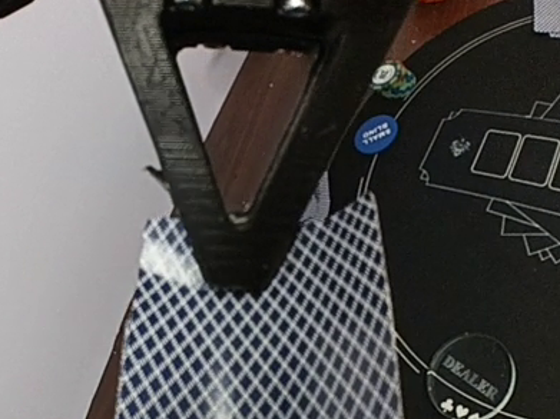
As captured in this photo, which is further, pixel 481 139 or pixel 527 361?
pixel 481 139

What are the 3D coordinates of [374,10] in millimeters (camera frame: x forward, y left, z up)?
(90, -19, 40)

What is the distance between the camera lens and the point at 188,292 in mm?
98

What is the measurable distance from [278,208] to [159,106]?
32 millimetres

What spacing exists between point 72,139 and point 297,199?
0.539m

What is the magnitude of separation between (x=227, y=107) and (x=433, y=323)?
486mm

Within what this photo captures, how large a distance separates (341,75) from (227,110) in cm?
63.2

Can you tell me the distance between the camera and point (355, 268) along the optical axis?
9.5cm

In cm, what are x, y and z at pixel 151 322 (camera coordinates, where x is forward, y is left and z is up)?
(9.2, 2.6, -2.2)

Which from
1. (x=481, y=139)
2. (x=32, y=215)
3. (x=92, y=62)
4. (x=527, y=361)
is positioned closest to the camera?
(x=527, y=361)

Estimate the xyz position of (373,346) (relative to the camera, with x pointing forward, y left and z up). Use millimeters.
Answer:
(83, -17, -24)

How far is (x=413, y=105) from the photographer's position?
467mm

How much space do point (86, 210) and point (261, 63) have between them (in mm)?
344

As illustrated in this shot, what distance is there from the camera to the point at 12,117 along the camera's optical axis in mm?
509

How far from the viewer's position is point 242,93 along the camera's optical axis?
705 mm

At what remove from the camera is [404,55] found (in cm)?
52.0

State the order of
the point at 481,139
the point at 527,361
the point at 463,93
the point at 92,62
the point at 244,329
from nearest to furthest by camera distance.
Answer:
the point at 244,329 → the point at 527,361 → the point at 481,139 → the point at 463,93 → the point at 92,62

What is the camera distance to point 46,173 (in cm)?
53.9

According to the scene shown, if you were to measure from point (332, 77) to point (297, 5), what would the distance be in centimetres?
1.6

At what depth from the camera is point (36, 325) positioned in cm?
51.9

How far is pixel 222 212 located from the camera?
10.1 cm

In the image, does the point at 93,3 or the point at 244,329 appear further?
the point at 93,3

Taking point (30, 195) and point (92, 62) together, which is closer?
point (30, 195)
